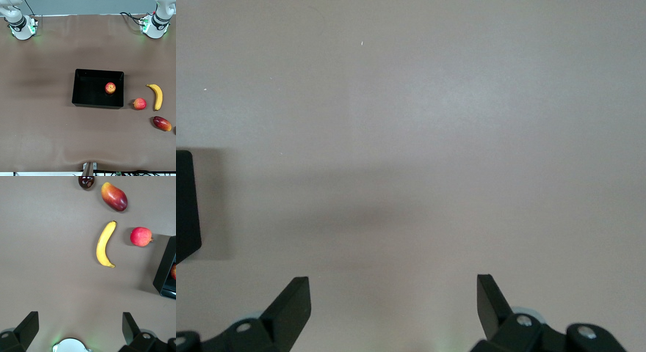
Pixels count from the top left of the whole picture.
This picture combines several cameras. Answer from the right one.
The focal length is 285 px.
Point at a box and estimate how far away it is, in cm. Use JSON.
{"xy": [184, 206], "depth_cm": 57.3}
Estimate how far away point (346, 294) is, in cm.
66.5
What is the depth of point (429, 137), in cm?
59.9
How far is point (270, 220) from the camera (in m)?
0.634
